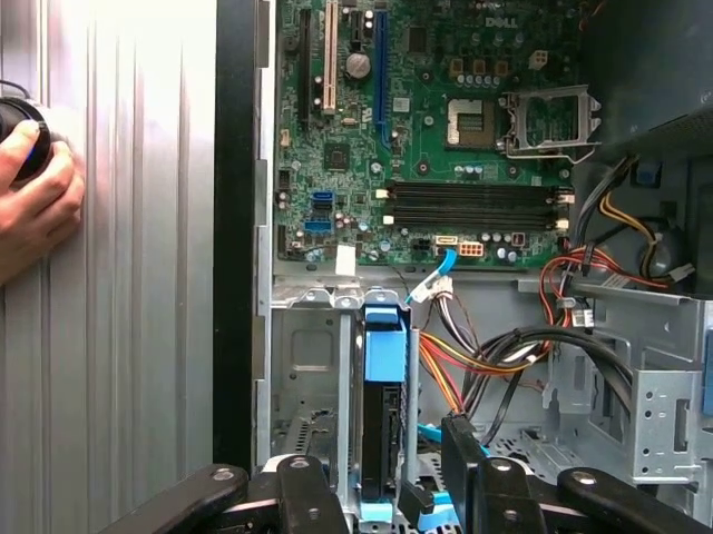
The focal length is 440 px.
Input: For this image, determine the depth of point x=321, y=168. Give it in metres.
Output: 0.373 m
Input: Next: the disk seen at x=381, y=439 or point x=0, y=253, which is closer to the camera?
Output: the disk seen at x=381, y=439
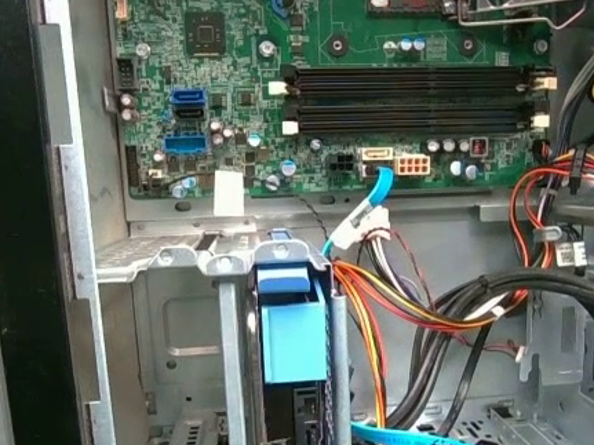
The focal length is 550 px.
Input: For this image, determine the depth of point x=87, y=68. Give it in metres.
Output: 0.263 m
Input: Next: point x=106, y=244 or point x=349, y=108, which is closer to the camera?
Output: point x=106, y=244
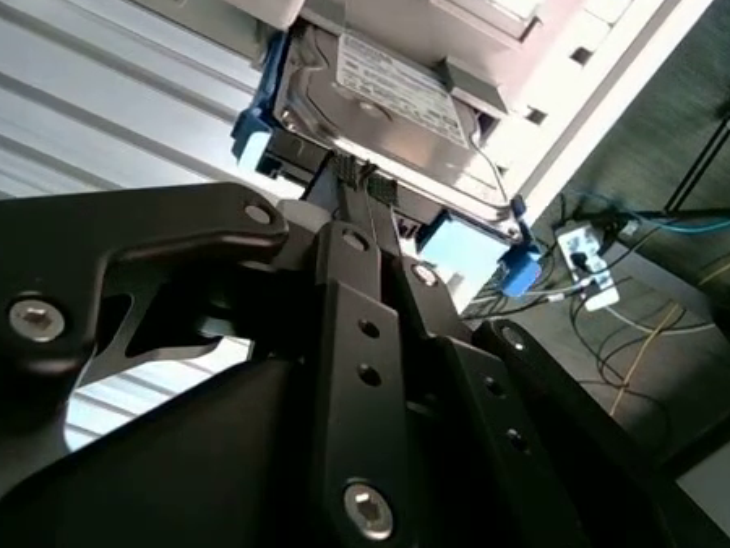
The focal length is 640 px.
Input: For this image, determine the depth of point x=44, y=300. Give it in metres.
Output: 0.072 m
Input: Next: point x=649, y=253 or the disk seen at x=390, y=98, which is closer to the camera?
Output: the disk seen at x=390, y=98
